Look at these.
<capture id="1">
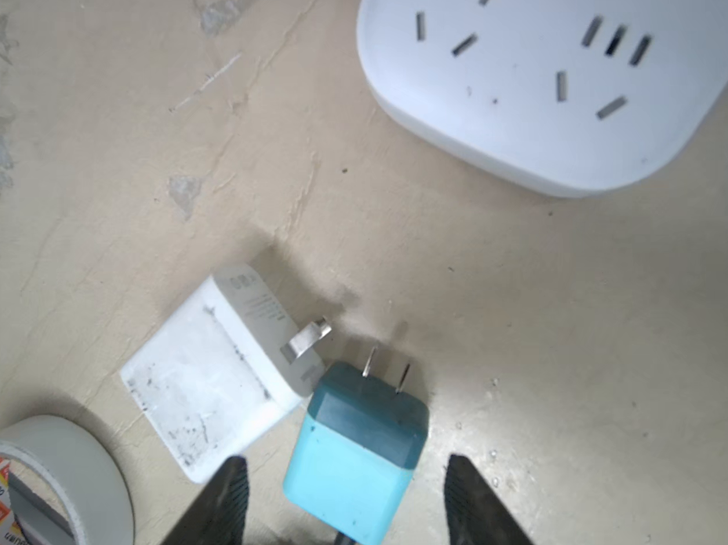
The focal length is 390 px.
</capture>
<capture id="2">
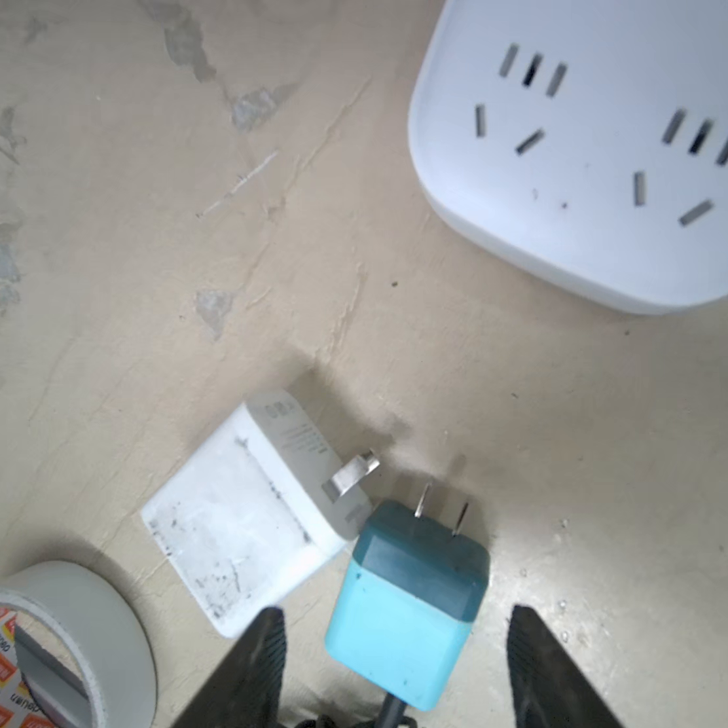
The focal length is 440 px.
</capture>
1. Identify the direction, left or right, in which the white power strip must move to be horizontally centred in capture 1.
left
